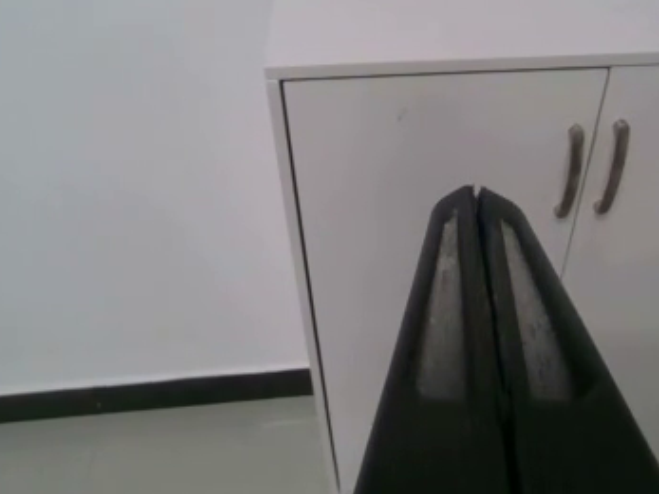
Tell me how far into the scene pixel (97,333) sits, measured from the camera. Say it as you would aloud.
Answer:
ninety-nine centimetres
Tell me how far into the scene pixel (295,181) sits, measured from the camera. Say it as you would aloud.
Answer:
forty-six centimetres
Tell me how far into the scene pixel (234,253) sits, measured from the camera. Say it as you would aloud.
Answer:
eighty-nine centimetres
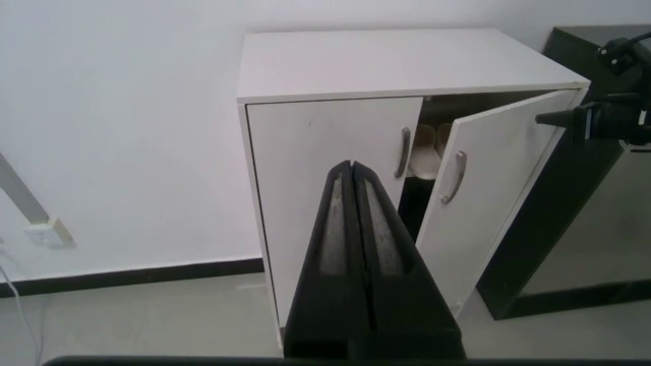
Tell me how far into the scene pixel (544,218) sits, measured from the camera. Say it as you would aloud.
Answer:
seventy-four centimetres
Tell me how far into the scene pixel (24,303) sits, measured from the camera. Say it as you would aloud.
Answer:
ninety-eight centimetres
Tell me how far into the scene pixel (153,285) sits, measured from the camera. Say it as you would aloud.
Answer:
one hundred three centimetres
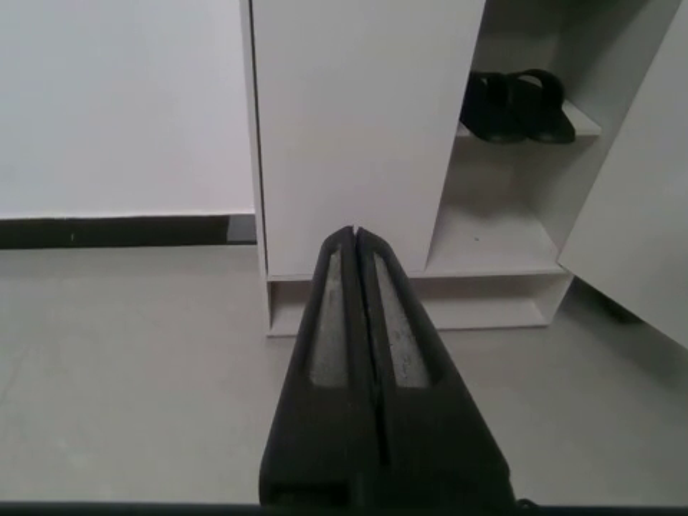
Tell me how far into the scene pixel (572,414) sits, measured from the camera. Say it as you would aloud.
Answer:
seventy-three centimetres
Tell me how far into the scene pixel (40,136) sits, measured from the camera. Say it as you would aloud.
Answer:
seventy-seven centimetres
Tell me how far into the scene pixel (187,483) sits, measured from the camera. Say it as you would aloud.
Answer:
sixty-one centimetres
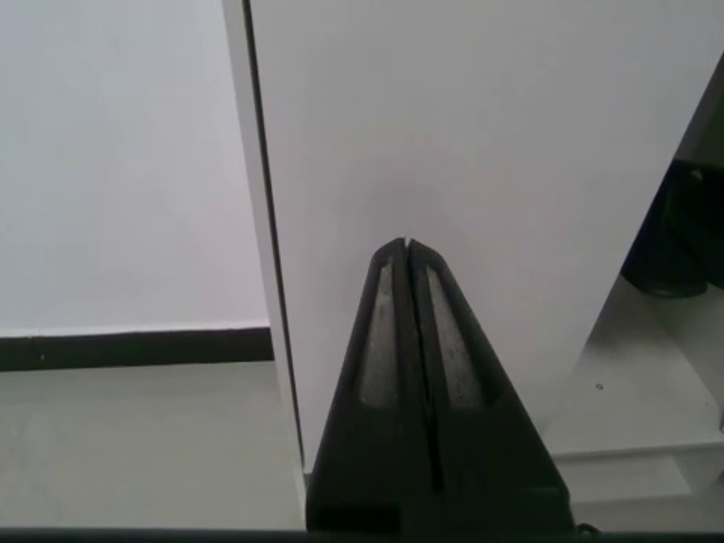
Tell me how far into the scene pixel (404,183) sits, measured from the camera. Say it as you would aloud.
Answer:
twenty-seven centimetres
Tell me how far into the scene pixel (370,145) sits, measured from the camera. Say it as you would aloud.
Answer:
twenty-five centimetres
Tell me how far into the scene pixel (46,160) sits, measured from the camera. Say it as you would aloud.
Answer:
fifty-three centimetres
